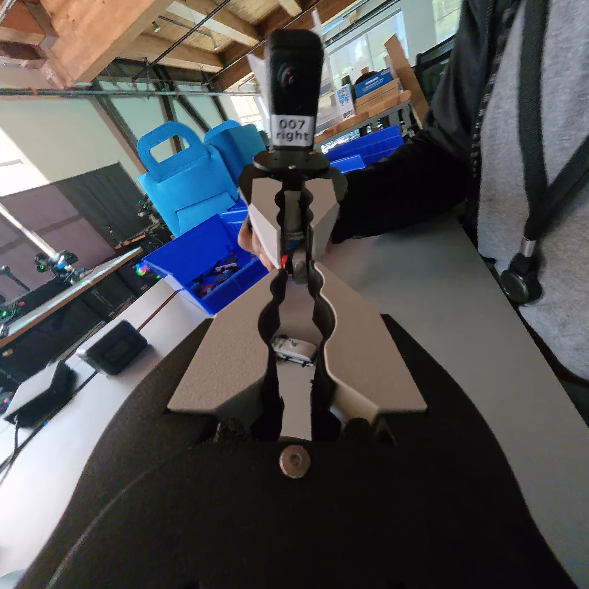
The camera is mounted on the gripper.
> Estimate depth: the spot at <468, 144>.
28.8 cm from the camera.
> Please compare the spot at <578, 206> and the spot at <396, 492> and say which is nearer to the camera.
Pretty sure it's the spot at <396, 492>.
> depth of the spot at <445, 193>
I'd estimate 33.3 cm.
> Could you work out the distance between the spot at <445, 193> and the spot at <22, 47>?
I get 570.0 cm.
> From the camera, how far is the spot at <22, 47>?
I'd say 324.8 cm.
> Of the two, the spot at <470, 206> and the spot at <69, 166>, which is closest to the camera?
The spot at <470, 206>, I think.
